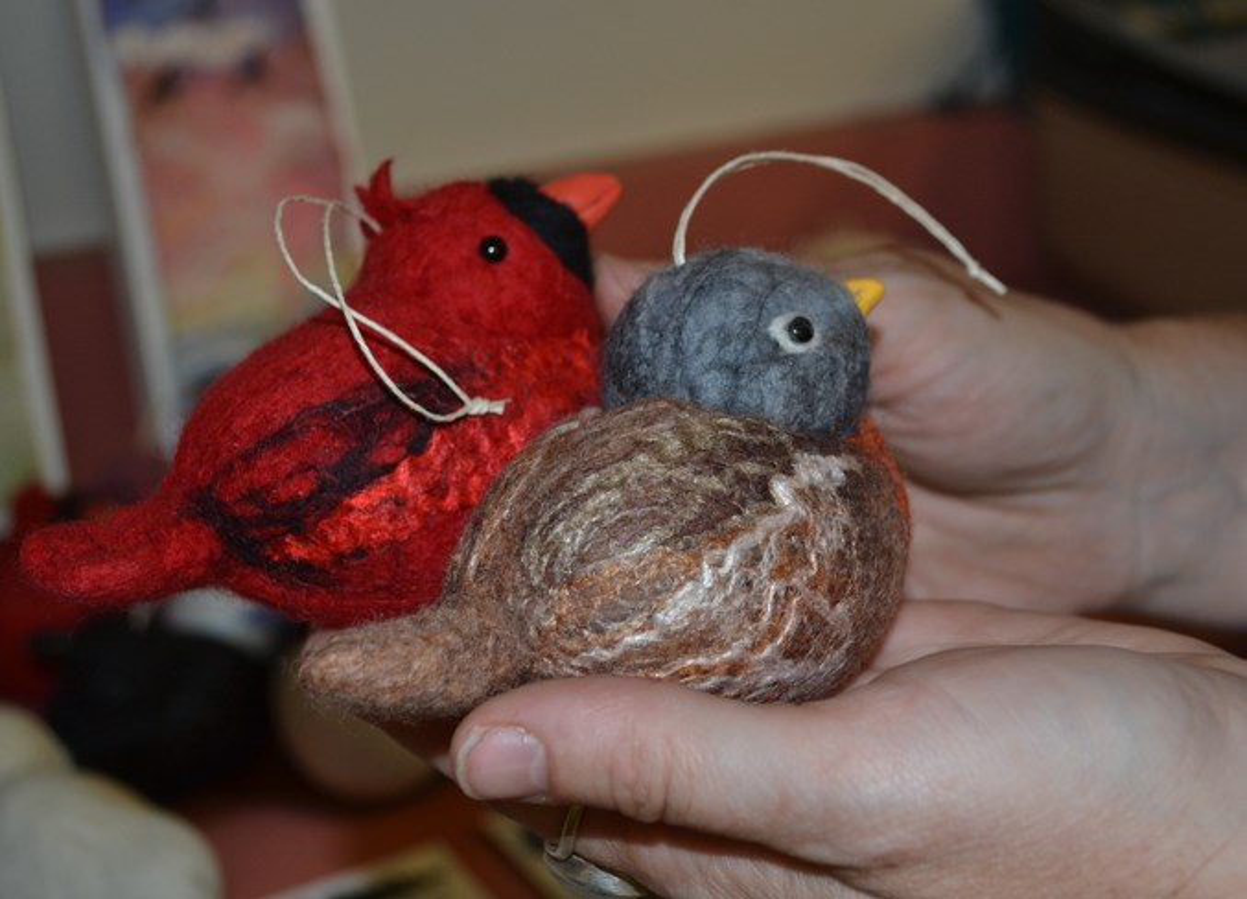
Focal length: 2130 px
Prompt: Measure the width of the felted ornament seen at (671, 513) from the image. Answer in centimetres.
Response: 6.0 cm

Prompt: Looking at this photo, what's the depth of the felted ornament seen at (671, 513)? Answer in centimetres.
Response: 31.6 cm

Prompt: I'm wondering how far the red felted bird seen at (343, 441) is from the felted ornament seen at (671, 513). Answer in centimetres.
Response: 5.3 cm

